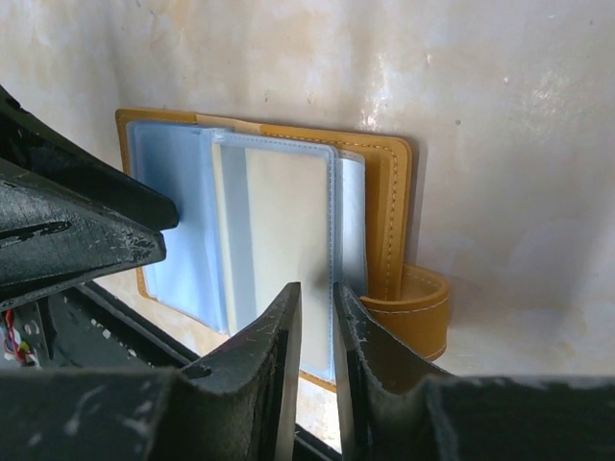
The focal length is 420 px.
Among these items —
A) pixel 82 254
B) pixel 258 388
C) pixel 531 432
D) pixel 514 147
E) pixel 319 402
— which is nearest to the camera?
pixel 531 432

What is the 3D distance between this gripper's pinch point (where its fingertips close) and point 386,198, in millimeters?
42

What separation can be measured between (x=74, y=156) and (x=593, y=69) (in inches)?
7.39

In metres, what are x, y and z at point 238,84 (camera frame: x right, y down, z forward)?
(-0.026, -0.056, 0.161)

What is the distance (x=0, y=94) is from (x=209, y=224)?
0.101m

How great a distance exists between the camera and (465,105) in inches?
4.36

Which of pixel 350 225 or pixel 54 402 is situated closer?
pixel 54 402

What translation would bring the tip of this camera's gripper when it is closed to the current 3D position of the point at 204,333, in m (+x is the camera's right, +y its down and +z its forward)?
(-0.059, 0.035, 0.079)

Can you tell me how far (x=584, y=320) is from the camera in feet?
0.347

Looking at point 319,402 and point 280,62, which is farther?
point 319,402

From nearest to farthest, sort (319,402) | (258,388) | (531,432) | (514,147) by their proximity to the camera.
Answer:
(531,432), (258,388), (514,147), (319,402)

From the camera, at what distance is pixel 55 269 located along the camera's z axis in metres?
0.162

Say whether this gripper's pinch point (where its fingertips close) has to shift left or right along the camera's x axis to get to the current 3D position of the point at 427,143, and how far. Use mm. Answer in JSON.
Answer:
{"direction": "right", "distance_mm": 32}

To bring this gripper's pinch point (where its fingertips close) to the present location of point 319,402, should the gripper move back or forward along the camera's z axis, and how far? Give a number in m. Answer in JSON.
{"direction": "forward", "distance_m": 0.034}

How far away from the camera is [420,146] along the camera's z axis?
0.122 meters

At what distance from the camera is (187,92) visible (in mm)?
181

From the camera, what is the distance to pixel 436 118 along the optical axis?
4.60 inches

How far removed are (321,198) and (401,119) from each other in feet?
0.124

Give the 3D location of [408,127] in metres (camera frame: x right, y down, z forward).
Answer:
(0.030, -0.031, 0.123)

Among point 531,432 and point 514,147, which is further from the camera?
point 514,147

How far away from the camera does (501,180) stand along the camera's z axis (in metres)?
0.110

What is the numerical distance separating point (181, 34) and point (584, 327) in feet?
0.588

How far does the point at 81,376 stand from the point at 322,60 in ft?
0.405

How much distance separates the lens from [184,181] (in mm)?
189

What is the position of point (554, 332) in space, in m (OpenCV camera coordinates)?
(0.069, 0.028, 0.111)

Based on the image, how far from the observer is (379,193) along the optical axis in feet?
0.433

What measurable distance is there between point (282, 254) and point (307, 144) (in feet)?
0.147
